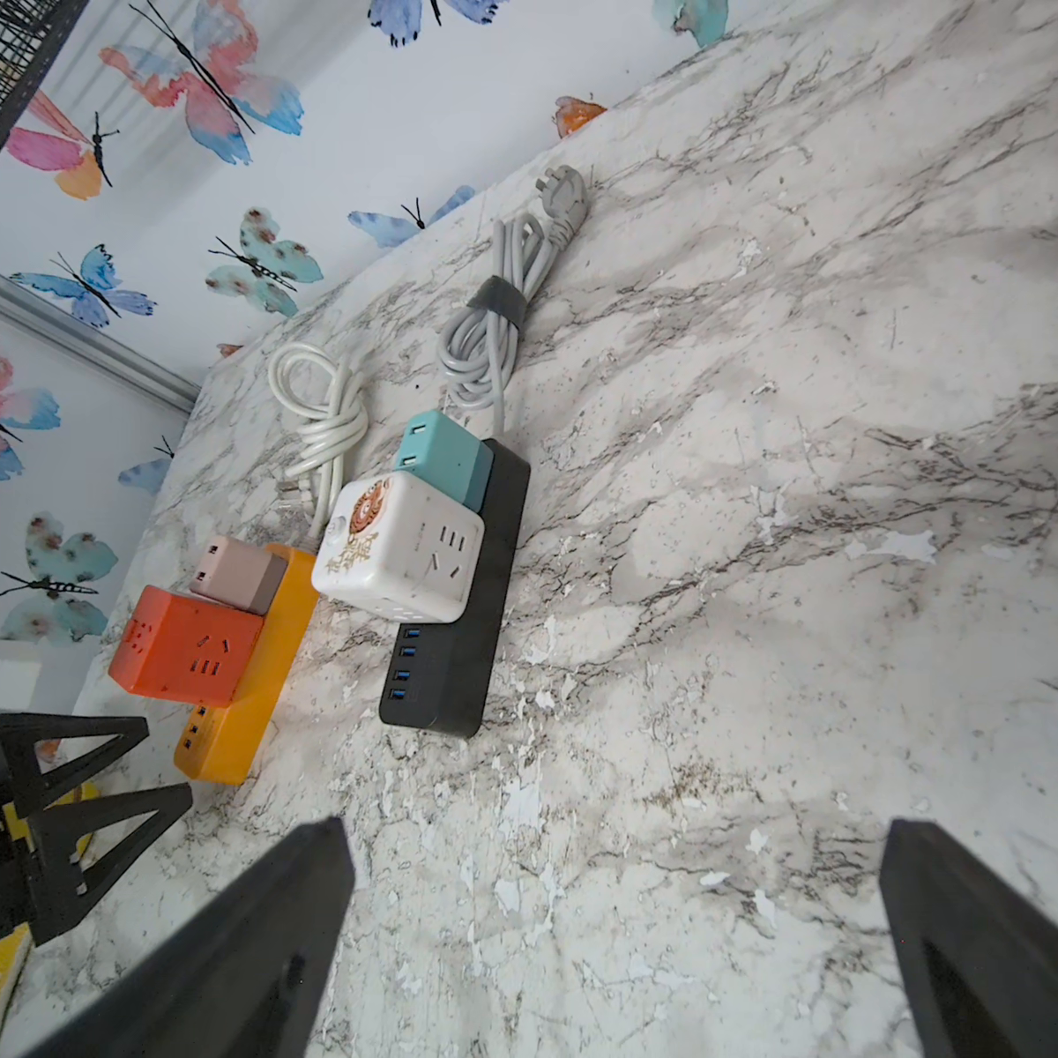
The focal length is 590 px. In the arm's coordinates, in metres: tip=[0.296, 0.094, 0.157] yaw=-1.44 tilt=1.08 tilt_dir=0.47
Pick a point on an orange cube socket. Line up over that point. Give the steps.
Orange cube socket: pixel (184, 648)
Spot straight below the gripper: (833, 879)
Error right in the image ≈ -0.369 m
Error up in the image ≈ 0.121 m
Image right, in the arm's axes = (cos(yaw), sin(yaw)) = (cos(-1.44), sin(-1.44)) = (0.130, -0.991)
Image up, in the arm's axes = (-sin(yaw), cos(yaw)) = (0.991, 0.130)
Move = error right × image right + error up × image up = -0.369 × (0.130, -0.991) + 0.121 × (0.991, 0.130) = (0.072, 0.381) m
New position = tip + move = (0.296, 0.094) + (0.072, 0.381) = (0.368, 0.475) m
Length of the move = √(0.072² + 0.381²) = 0.388 m
Lined up before the move (within 0.02 m)? 0.388 ≥ 0.02, so no
